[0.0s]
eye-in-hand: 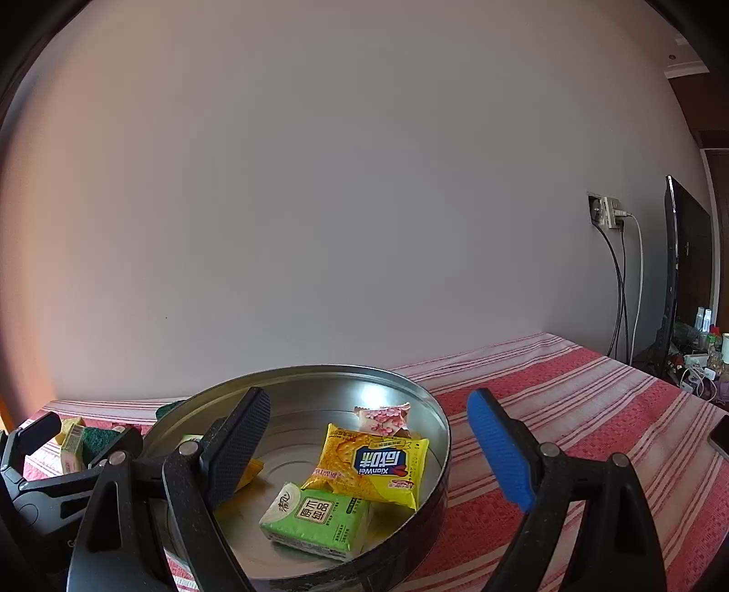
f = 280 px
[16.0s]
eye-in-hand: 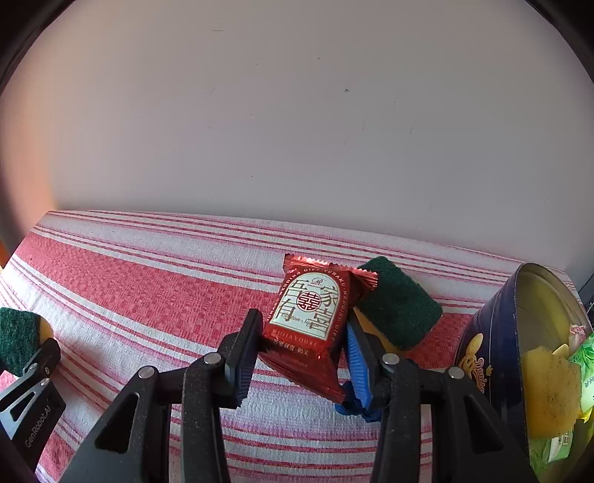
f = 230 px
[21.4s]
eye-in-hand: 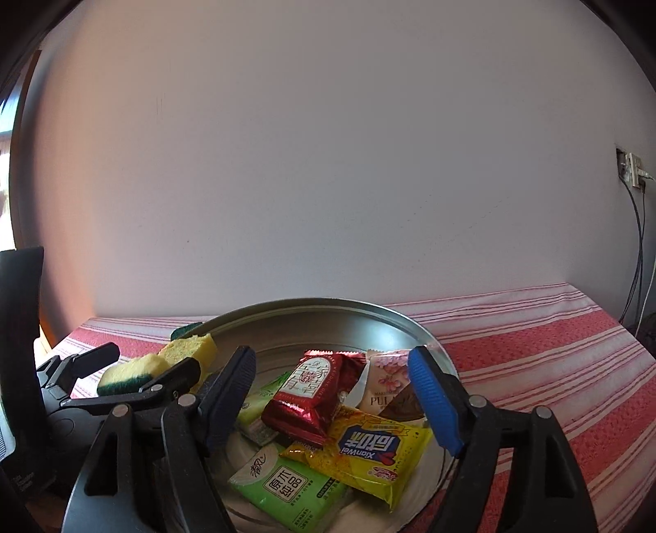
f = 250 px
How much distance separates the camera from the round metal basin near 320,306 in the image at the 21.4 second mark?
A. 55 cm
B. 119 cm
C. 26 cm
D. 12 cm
C.
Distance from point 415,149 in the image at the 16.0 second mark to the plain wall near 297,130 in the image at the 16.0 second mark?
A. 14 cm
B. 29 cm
A.
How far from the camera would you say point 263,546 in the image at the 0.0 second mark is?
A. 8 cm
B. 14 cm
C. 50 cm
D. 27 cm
B.
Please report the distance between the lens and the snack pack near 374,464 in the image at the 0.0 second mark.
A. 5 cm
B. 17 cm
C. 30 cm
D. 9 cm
B.
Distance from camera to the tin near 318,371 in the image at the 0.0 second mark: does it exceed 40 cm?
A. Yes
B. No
B.
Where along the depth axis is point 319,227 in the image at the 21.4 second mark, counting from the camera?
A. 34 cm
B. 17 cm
A.
